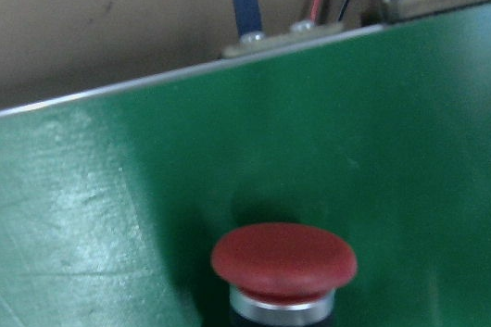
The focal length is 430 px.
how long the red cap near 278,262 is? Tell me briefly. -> around 4.0 cm
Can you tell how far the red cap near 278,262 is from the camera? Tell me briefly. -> Approximately 11.5 cm.
